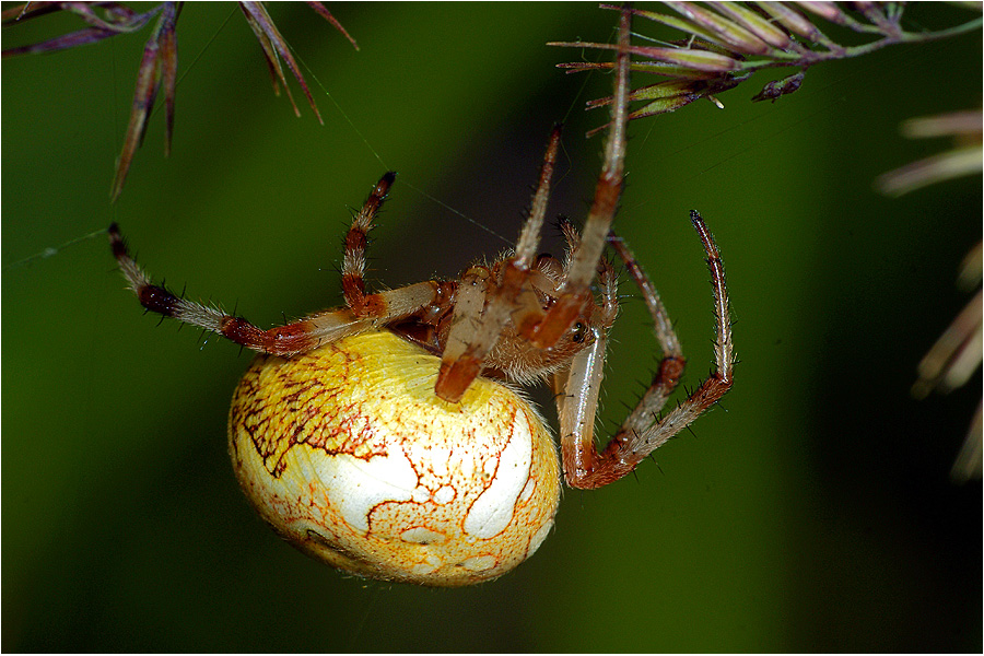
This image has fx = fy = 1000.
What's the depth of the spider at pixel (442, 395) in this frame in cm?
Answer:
3 cm
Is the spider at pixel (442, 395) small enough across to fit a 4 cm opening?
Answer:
yes
